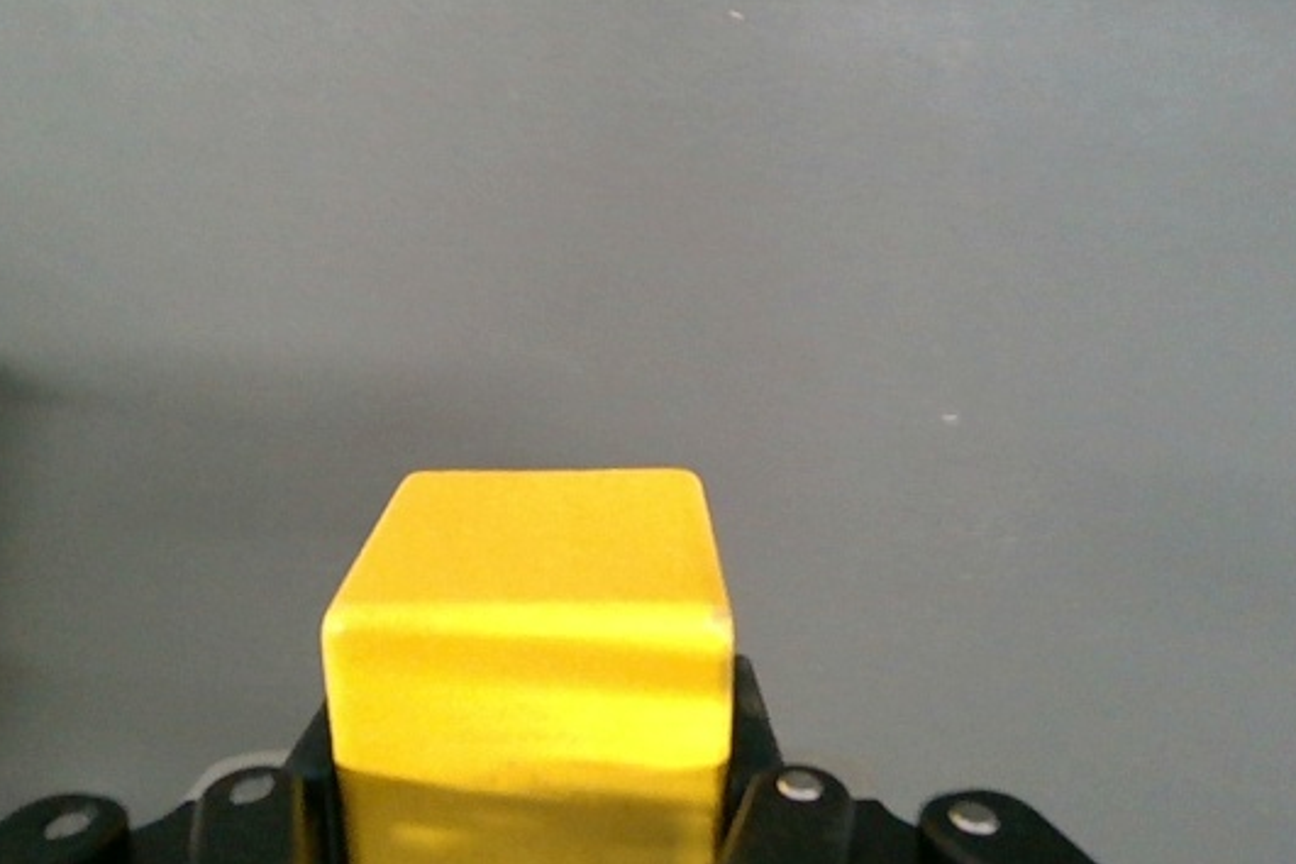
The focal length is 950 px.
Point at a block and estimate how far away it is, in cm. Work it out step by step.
Position in the image: (528, 626)
Edges: (331, 706), (731, 702)
Size in pixels = sqrt((731 - 331)**2 + (706 - 702)**2) = 400 px
True size ~ 5.1 cm
Depth = focal length * true size / size in pixels = 950 * 5.1 / 400 = 12.1 cm
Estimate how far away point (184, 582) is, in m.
0.625
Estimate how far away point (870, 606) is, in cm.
58.4
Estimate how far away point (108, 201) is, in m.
0.561
